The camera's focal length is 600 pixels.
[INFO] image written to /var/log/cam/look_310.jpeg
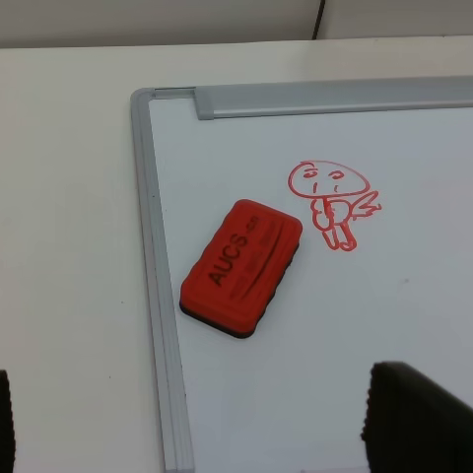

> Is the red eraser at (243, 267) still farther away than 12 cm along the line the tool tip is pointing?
Yes.
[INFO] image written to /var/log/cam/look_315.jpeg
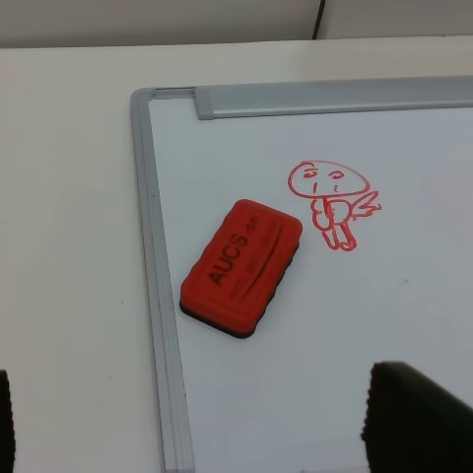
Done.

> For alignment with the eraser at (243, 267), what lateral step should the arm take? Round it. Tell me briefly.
Something like 5 cm right.
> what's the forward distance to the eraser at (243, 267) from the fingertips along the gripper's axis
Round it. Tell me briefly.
29 cm ahead.
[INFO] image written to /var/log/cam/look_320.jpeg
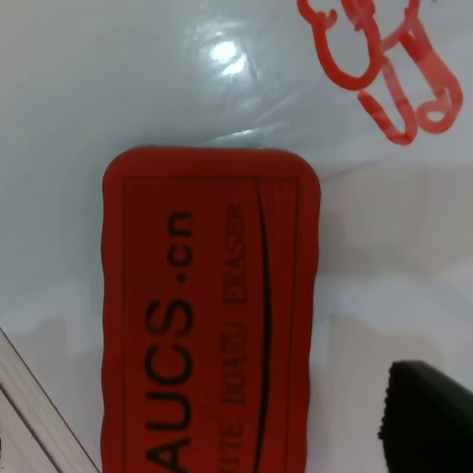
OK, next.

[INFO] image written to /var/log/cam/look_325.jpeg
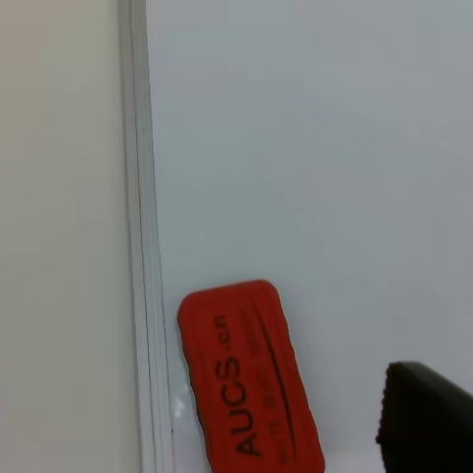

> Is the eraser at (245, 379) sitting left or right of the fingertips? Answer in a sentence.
The answer is right.
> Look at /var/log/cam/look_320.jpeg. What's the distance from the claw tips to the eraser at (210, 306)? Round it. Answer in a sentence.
The fingertips are 4 cm from the eraser at (210, 306).
